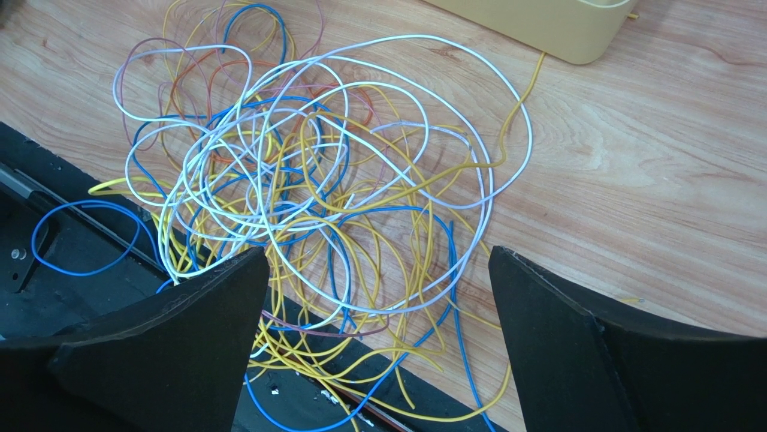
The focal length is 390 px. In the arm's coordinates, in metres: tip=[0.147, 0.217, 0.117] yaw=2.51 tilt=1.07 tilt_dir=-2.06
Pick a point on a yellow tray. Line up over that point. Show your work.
Yellow tray: pixel (568, 27)
Spot straight below the gripper: (418, 267)
Error right in the picture ~ 0.091 m
Error up in the picture ~ 0.127 m
Picture right, in the arm's axes = (cos(yaw), sin(yaw)) = (cos(2.51), sin(2.51)) = (-0.807, 0.590)
Picture up, in the arm's axes = (-sin(yaw), cos(yaw)) = (-0.590, -0.807)
Move = error right * picture right + error up * picture up = 0.091 * (-0.807, 0.590) + 0.127 * (-0.590, -0.807) = (-0.148, -0.049) m
Goal = tip + move = (0.147, 0.217) + (-0.148, -0.049) = (-0.001, 0.168) m
Length of the move = sqrt((-0.148)**2 + (-0.049)**2) = 0.156 m
Lined up before the move (within 0.02 m)? 0.156 >= 0.02, so no
